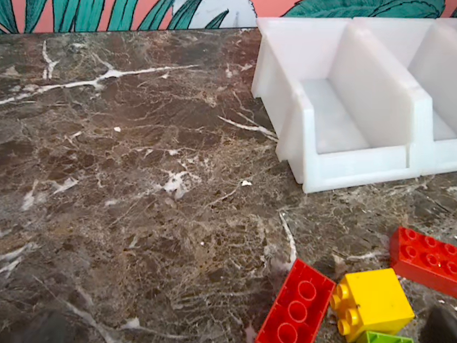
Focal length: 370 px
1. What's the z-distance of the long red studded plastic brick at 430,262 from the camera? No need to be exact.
The estimated depth of the long red studded plastic brick at 430,262 from the camera is 12 in.
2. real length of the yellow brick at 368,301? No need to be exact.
The actual length of the yellow brick at 368,301 is close to 2 in.
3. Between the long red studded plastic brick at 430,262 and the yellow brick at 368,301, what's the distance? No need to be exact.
The long red studded plastic brick at 430,262 and the yellow brick at 368,301 sit about 3 in from each other.
